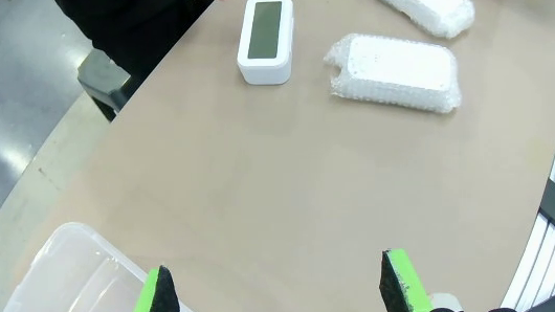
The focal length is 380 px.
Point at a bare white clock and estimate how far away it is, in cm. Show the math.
Pixel: (267, 37)
Opposite edges: (241, 37), (292, 41)
Span in the image = sqrt((292 - 241)^2 + (41 - 37)^2) = 51 px
Physical span ≈ 7.3 cm
Distance from the camera = focal length * physical span / span in the image = 380 * 7.3 / 51 = 54.4 cm
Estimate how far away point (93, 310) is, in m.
0.457
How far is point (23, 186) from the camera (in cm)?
163.2
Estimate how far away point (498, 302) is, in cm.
37.3
